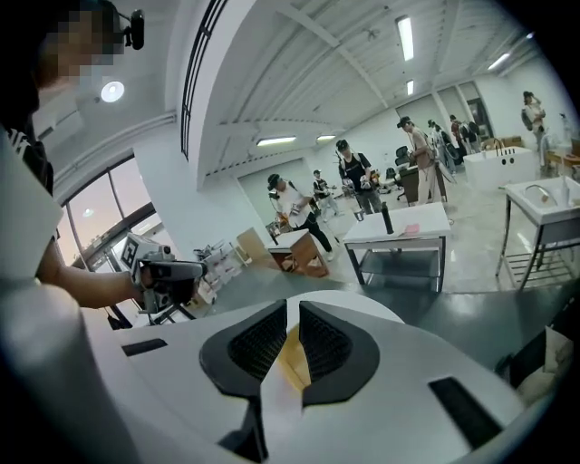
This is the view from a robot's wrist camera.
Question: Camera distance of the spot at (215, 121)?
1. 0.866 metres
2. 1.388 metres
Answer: 2.

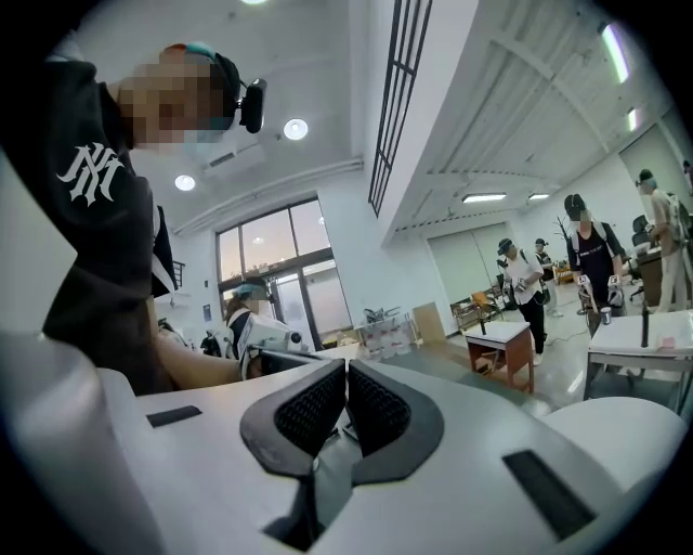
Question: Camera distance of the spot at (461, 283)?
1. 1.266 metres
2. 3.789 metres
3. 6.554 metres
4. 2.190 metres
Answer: 2.

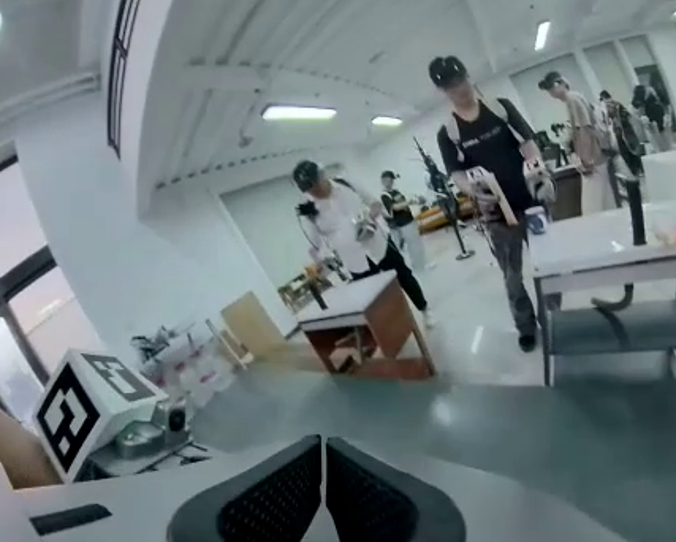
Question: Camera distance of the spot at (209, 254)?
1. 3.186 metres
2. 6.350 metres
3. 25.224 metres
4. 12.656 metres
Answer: 1.

